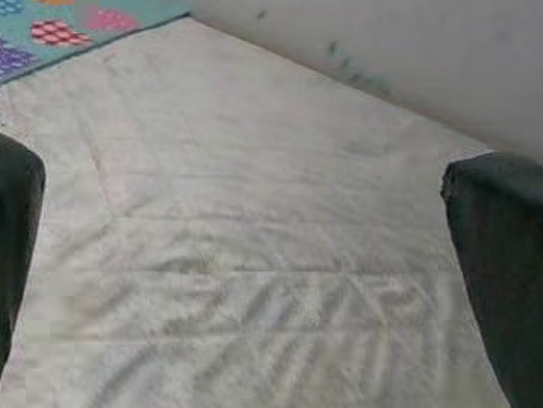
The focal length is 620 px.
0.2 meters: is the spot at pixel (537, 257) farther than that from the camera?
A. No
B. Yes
A
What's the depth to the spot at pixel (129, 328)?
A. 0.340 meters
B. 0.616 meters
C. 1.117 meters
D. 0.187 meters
B
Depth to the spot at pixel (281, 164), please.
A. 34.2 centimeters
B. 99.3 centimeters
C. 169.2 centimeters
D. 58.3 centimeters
B
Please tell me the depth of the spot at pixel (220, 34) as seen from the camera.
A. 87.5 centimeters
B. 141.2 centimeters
B
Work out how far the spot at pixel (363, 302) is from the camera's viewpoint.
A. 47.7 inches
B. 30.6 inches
B
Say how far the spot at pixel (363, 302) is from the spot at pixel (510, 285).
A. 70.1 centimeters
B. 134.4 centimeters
A
